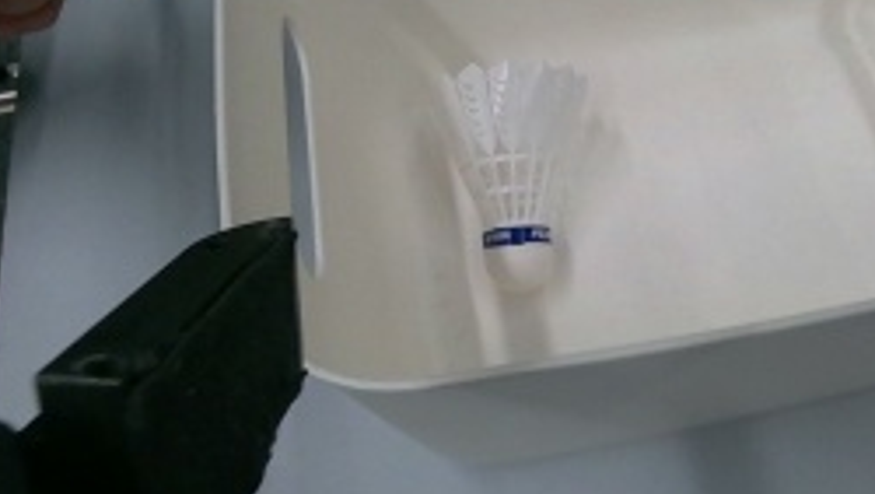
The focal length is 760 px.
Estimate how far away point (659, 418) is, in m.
0.229
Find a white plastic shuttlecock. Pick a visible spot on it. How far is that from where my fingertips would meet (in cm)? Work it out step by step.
Where the fingertips would meet: at (587, 244), depth: about 11.2 cm
White plastic shuttlecock: at (516, 99), depth: about 27.6 cm
Ahead = object depth - fingertip depth = 27.6 - 11.2 = 16.4 cm
Right of the fingertips: about -1.3 cm
Down from the fingertips: about -4.2 cm
Distance = sqrt(ahead^2 + right^2 + down^2) = sqrt(16.4^2 + (-1.3)^2 + (-4.2)^2) = 17.0 cm
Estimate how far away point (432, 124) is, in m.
0.325
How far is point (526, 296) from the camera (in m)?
0.295
